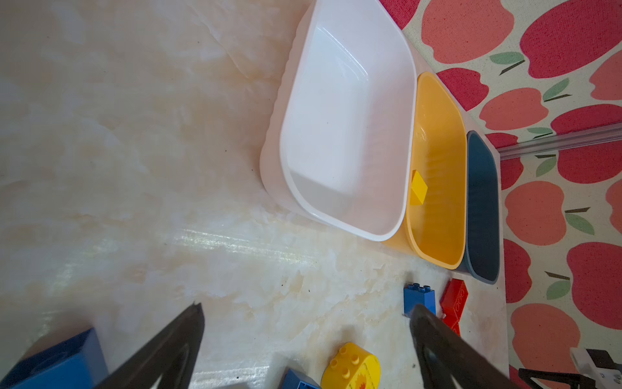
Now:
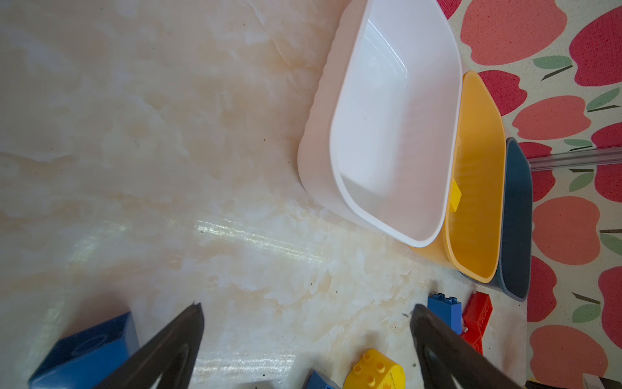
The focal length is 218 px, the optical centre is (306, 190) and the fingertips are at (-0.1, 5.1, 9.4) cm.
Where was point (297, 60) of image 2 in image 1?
[255, 72]
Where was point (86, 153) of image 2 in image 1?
[39, 177]
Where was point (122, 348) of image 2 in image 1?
[82, 364]
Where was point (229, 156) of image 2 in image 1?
[190, 169]
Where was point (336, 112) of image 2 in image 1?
[285, 121]
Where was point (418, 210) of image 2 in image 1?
[381, 206]
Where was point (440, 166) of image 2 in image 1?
[399, 163]
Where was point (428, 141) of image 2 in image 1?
[388, 140]
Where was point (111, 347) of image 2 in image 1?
[70, 363]
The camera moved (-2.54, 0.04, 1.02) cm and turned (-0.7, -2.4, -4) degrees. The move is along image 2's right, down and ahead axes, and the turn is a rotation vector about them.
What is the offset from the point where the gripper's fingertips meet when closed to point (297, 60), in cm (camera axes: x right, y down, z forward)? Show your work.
Match in image 1: (255, 72)
Lens distortion: small
Without the rotation = (255, 72) rotated by (0.7, 2.4, 4) degrees = (273, 67)
Parallax in x = 273 - 297 = -24 px
Pixels from centre = 273 - 306 = -33 px
Depth = (focal length × move right - pixels from centre × move ahead) / parallax = (218 × (-2.54) - (-33) × 1.02) / (-24) = (-553.72 - (-33.66)) / (-24) = -520.06 / (-24) = 21.7 cm
Right of the camera ≈ -1.0 cm
Down from the camera ≈ -12.1 cm
Offset = (right, down, depth) - fingertips = (-1.0, -12.1, 21.7) - (-0.1, 5.1, 9.4) = (-0.9, -17.2, 12.3) cm
Between the fingers? no
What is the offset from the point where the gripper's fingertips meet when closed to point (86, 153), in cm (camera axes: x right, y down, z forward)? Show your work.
Match in image 1: (39, 177)
Lens distortion: small
Without the rotation = (39, 177) rotated by (0.7, 2.4, 4) degrees = (62, 158)
Parallax in x = 62 - 86 = -24 px
Pixels from centre = 62 - 306 = -244 px
Depth = (focal length × move right - pixels from centre × move ahead) / parallax = (218 × (-2.54) - (-244) × 1.02) / (-24) = (-553.72 - (-248.88)) / (-24) = -304.84 / (-24) = 12.7 cm
Right of the camera ≈ -12.9 cm
Down from the camera ≈ -2.0 cm
Offset = (right, down, depth) - fingertips = (-12.9, -2.0, 12.7) - (-0.1, 5.1, 9.4) = (-12.8, -7.1, 3.3) cm
Between the fingers? no
